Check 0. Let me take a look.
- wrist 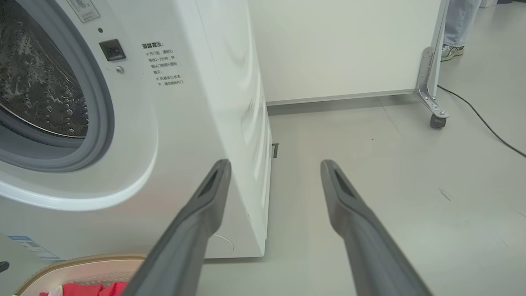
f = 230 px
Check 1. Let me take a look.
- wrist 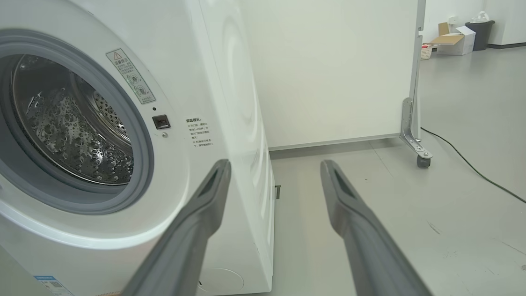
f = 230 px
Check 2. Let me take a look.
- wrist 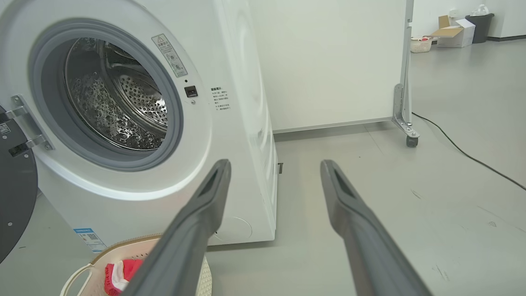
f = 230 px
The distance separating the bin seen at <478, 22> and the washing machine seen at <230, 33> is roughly 305.8 centimeters.
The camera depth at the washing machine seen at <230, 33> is 39.9 centimeters.
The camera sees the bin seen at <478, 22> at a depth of 215.6 centimeters.
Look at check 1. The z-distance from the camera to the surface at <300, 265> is 58.1 centimeters.
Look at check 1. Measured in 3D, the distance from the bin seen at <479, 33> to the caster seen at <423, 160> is 239.7 centimeters.
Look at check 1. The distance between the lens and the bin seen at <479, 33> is 213.2 centimeters.
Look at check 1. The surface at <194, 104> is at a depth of 30.0 centimeters.
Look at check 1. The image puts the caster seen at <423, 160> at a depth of 80.1 centimeters.
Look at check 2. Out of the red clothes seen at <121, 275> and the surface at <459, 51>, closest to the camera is the red clothes seen at <121, 275>.
